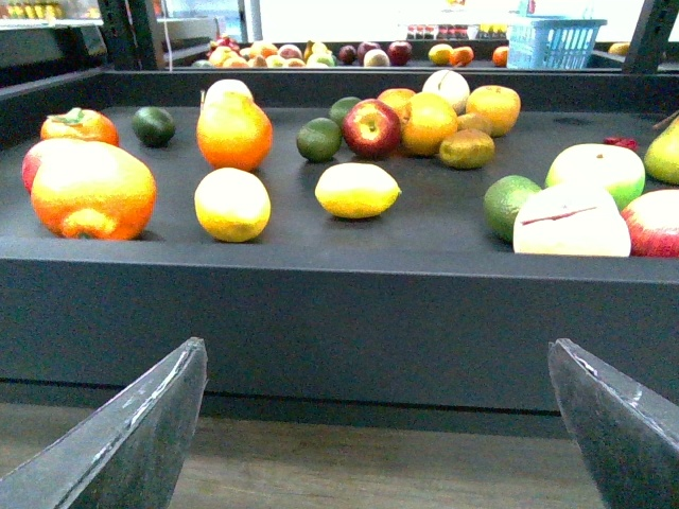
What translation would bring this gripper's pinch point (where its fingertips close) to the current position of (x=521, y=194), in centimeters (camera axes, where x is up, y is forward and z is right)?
(7.9, 26.3, 14.9)

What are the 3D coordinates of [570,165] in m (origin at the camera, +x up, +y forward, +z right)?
(0.094, 0.420, 0.231)

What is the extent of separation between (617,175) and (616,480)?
1.317 feet

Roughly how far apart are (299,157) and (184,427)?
0.55 m

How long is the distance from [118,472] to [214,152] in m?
0.50

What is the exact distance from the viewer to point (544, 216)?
31.0 cm

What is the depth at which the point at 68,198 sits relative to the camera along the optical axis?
324 millimetres

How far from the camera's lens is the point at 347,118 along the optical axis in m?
0.59

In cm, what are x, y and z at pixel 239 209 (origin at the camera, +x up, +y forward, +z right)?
(4.3, 36.1, -8.6)

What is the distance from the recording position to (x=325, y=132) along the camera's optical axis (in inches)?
22.28

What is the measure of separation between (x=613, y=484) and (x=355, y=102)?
624 mm

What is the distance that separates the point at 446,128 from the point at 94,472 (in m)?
0.58

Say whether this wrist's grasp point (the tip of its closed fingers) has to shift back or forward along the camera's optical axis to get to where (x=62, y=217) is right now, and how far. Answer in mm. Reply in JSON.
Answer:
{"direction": "forward", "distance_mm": 229}

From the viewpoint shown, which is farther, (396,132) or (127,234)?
(396,132)

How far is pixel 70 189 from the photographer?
32.4 centimetres

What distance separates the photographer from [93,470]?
2.42 inches

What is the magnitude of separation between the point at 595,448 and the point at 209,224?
33.1 centimetres

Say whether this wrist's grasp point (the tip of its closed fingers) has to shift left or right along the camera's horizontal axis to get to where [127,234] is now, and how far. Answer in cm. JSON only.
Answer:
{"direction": "left", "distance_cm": 18.7}

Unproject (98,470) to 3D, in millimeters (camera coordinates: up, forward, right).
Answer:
(-31, 62, -36)

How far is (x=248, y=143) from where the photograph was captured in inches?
20.61

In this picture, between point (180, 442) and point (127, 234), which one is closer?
point (180, 442)

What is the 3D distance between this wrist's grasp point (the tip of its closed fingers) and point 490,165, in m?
0.53

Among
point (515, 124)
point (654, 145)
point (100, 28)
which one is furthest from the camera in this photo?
point (100, 28)

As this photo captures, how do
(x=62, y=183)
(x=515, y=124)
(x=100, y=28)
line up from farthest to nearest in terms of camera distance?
1. (x=100, y=28)
2. (x=515, y=124)
3. (x=62, y=183)

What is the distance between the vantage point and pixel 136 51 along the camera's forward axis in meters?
1.01

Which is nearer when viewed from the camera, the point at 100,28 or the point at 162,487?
the point at 162,487

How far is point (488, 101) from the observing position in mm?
664
